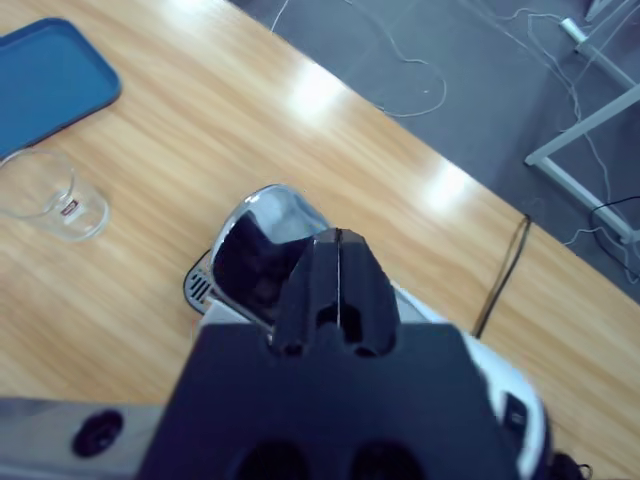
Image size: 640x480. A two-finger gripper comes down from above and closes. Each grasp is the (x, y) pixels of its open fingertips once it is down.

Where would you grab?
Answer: [[41, 240], [101, 179]]

